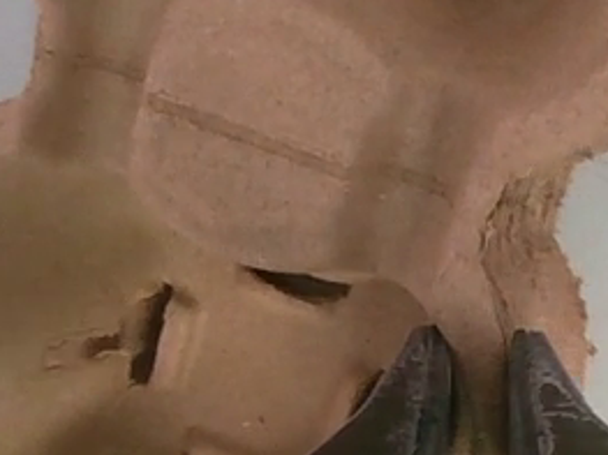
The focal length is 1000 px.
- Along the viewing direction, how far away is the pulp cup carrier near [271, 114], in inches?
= 5.6
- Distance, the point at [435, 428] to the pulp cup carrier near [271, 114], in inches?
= 2.2
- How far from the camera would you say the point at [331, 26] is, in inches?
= 5.3
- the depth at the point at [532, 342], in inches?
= 5.2
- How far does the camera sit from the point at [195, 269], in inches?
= 7.1
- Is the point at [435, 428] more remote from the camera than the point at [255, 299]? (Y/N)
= N
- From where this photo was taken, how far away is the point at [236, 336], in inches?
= 7.2
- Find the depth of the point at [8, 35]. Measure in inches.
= 10.6
